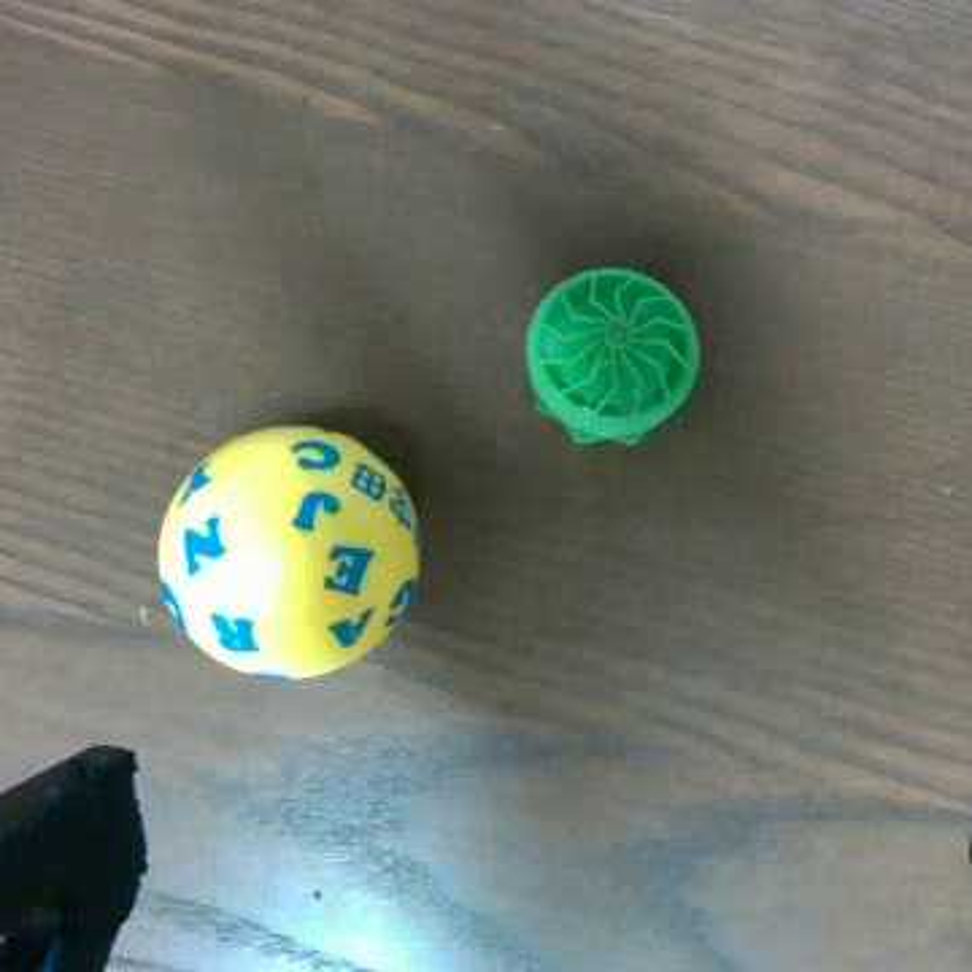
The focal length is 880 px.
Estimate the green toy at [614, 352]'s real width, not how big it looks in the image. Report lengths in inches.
about 2.0 in

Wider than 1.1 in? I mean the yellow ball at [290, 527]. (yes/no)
yes

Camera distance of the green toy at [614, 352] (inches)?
about 10.1 in

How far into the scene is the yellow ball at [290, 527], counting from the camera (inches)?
about 8.0 in

